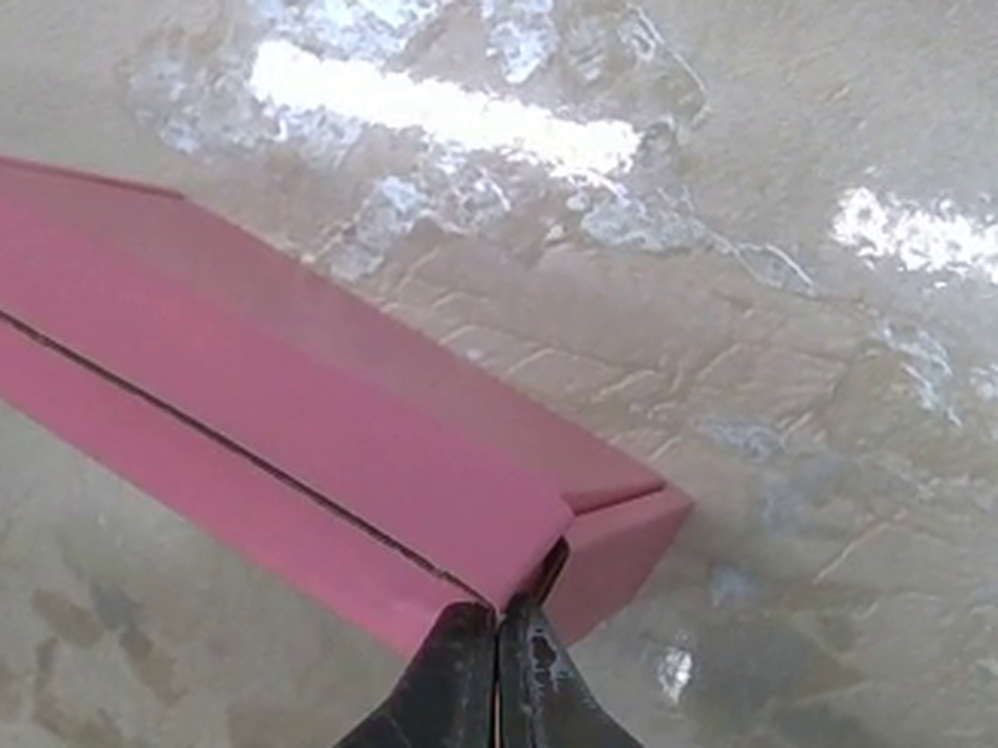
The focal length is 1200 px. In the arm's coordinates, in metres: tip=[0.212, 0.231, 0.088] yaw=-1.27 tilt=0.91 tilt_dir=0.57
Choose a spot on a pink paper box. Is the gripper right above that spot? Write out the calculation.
Pink paper box: pixel (311, 430)
Where the gripper would land: (615, 588)
Offset right in the image: about -0.027 m
Offset up in the image: about 0.025 m
Image right, in the arm's axes = (cos(yaw), sin(yaw)) = (cos(-1.27), sin(-1.27)) = (0.296, -0.955)
Image up, in the arm's axes = (-sin(yaw), cos(yaw)) = (0.955, 0.296)
Move = offset right * image right + offset up * image up = -0.027 * (0.296, -0.955) + 0.025 * (0.955, 0.296) = (0.016, 0.033) m
Target = tip + move = (0.212, 0.231) + (0.016, 0.033) = (0.228, 0.264) m
Distance to move = sqrt(0.016^2 + 0.033^2) = 0.037 m
Lined up (within 0.02 m)? 0.037 >= 0.02, so no
